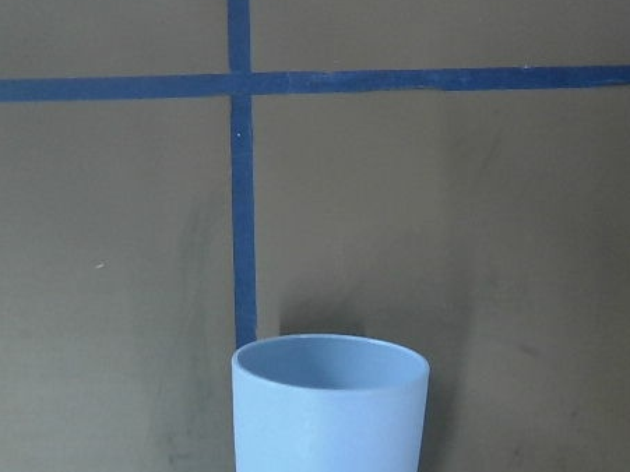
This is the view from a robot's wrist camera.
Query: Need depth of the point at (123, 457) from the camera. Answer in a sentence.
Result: Looking through the camera, the point at (123, 457) is about 273 mm away.
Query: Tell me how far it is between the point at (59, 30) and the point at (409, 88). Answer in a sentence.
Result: As the crow flies, the point at (59, 30) to the point at (409, 88) is 144 mm.
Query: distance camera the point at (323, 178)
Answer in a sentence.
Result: The depth of the point at (323, 178) is 269 mm.
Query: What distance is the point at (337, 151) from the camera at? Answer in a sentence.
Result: From the lens, the point at (337, 151) is about 269 mm away.
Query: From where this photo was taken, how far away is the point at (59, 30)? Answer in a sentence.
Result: Judging by eye, the point at (59, 30) is 270 mm from the camera.
